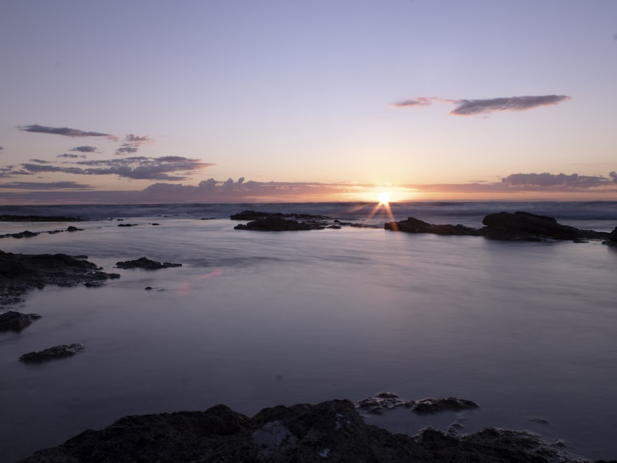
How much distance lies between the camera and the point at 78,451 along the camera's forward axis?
9.09ft

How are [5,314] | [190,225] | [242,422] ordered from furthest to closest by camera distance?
[190,225] → [5,314] → [242,422]

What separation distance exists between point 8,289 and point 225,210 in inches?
2742

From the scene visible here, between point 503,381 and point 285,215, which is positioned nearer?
point 503,381

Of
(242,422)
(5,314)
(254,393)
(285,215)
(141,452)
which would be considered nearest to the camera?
(141,452)

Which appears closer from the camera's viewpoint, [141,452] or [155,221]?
[141,452]

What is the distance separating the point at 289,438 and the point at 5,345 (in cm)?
492

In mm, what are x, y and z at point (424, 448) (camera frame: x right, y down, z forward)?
(770, 1444, 2907)

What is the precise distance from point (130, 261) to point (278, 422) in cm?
1135

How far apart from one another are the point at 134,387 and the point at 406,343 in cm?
344

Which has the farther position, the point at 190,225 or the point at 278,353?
the point at 190,225

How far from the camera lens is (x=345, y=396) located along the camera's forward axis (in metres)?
4.35

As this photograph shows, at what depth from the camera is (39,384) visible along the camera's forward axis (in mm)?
4512

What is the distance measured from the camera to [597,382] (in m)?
4.64

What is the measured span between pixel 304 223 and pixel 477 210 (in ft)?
170

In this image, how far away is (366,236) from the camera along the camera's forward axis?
2614cm

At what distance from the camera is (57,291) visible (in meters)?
9.08

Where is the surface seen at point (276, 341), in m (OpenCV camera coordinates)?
(-0.44, 1.52, 6.05)

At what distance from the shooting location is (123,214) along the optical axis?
67071mm

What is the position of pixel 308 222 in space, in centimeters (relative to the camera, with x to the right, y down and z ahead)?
(-1, -77, 3741)

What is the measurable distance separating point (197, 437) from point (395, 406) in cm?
193

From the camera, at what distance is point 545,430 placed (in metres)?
3.64

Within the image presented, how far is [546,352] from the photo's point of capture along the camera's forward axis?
18.1 ft
